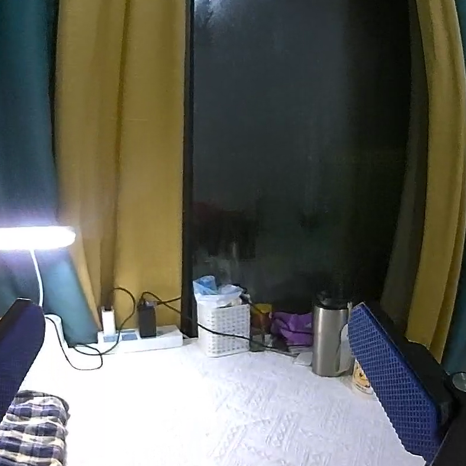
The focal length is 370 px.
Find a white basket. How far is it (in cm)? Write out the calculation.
Pixel: (217, 318)
Edge pixels: (197, 327), (249, 327)
Apparent span = 249 - 197 = 52 px
Actual span ≈ 11.0 cm
Depth = focal length · actual span / apparent span = 370 · 11.0 / 52 = 78.3 cm
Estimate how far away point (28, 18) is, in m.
0.57
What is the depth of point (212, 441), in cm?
46.1
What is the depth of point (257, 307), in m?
0.84
